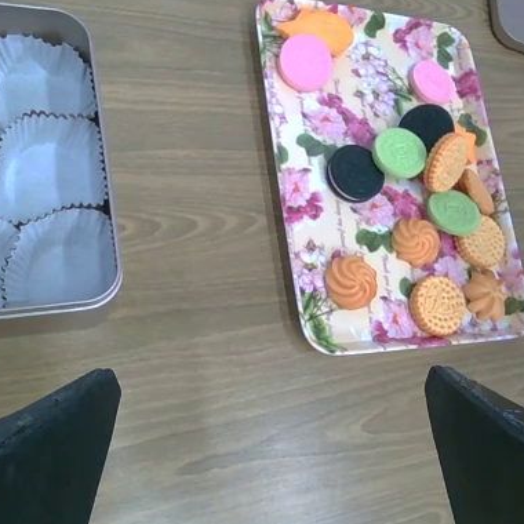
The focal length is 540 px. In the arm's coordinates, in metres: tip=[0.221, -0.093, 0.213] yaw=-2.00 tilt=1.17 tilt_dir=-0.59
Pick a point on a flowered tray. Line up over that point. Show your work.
Flowered tray: pixel (364, 98)
Spot straight below the gripper: (161, 425)
Gap right in the picture ~ 0.156 m
Gap up in the picture ~ 0.274 m
Picture right, in the arm's axes = (cos(yaw), sin(yaw)) = (cos(-2.00), sin(-2.00)) = (-0.416, -0.909)
Picture up, in the arm's axes = (-sin(yaw), cos(yaw)) = (0.909, -0.416)
Move = gap right * picture right + gap up * picture up = 0.156 * (-0.416, -0.909) + 0.274 * (0.909, -0.416) = (0.184, -0.256) m
Goal = tip + move = (0.221, -0.093) + (0.184, -0.256) = (0.405, -0.349) m
Distance to move = sqrt(0.184**2 + (-0.256)**2) = 0.315 m
Lined up before moving (within 0.02 m)? 0.315 >= 0.02, so no
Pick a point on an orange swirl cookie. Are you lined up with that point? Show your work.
Orange swirl cookie: pixel (349, 279)
Spot straight below the gripper: (161, 425)
Gap right in the picture ~ 0.129 m
Gap up in the picture ~ 0.107 m
Picture right, in the arm's axes = (cos(yaw), sin(yaw)) = (cos(-2.00), sin(-2.00)) = (-0.416, -0.909)
Picture up, in the arm's axes = (-sin(yaw), cos(yaw)) = (0.909, -0.416)
Move = gap right * picture right + gap up * picture up = 0.129 * (-0.416, -0.909) + 0.107 * (0.909, -0.416) = (0.044, -0.162) m
Goal = tip + move = (0.221, -0.093) + (0.044, -0.162) = (0.265, -0.255) m
Distance to move = sqrt(0.044**2 + (-0.162)**2) = 0.168 m
Lined up (within 0.02 m)? 0.168 >= 0.02, so no
